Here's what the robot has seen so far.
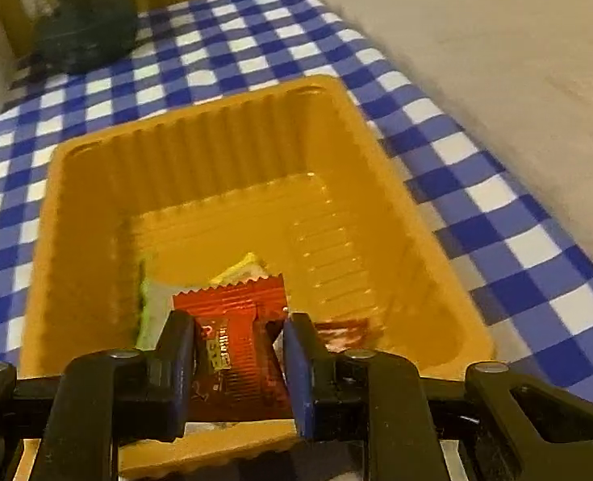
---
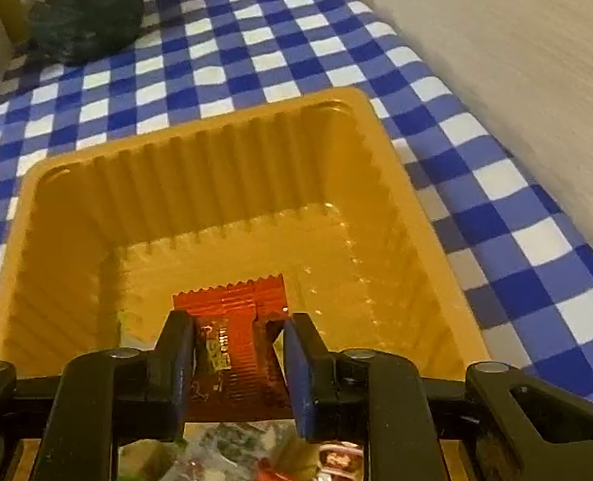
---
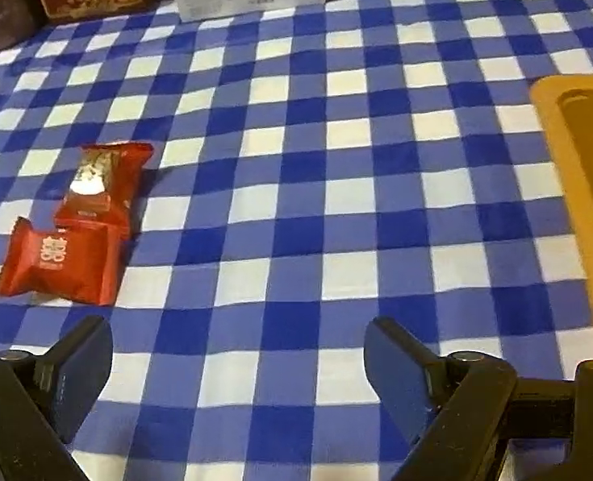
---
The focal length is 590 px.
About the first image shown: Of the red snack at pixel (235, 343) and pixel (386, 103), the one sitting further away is pixel (386, 103).
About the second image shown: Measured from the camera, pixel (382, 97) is 45.2 cm away.
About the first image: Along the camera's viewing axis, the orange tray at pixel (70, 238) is 36.1 cm out.
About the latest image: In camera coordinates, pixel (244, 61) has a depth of 44.5 cm.
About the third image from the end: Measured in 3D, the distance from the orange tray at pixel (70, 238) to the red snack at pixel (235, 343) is 25.8 cm.
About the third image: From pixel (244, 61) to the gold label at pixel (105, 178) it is 16.2 cm.
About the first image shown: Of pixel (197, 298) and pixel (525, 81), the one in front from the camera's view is pixel (197, 298).
